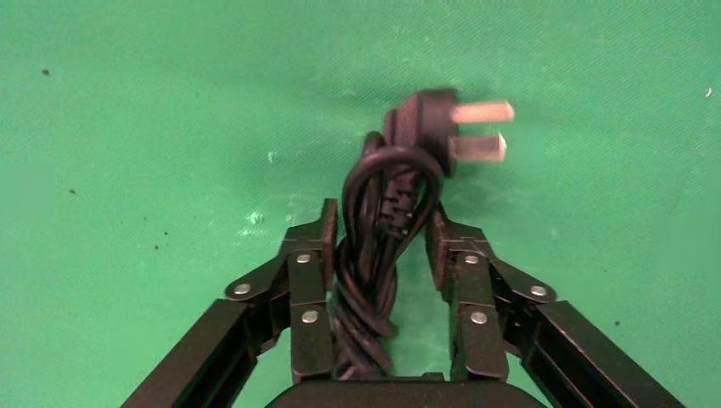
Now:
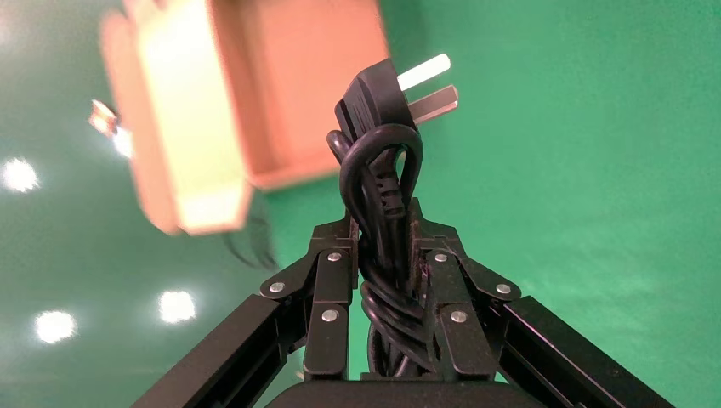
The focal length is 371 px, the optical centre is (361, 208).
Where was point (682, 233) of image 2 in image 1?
[572, 148]
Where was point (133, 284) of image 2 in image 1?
out of view
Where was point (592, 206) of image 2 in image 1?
[424, 37]
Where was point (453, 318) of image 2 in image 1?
on the gripper
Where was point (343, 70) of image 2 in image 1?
out of view
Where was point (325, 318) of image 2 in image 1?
on the gripper
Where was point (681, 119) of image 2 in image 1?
out of view
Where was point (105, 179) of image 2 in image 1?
out of view
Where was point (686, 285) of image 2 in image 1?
[542, 257]
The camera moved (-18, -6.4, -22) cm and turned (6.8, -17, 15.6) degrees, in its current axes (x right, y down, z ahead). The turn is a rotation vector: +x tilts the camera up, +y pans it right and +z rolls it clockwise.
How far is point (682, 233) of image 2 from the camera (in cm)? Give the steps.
Same point in image 1: (572, 148)
Lens distortion: small
Without the rotation = (572, 148) rotated by (-6.8, 17, -15.6) degrees = (717, 100)
Disparity in y = 100 - 233 = -133 px
Pixels from centre = 100 - 208 = -108 px
Depth = (focal length × move down - pixels from centre × move ahead) / disparity = (371 × (-6.4) - (-108) × (-22)) / (-133) = (-2374.4 - 2376) / (-133) = -4750.4 / (-133) = 35.7 cm
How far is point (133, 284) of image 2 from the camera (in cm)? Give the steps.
Same point in image 1: out of view, so can't triangulate
Depth ≈ 55.9 cm
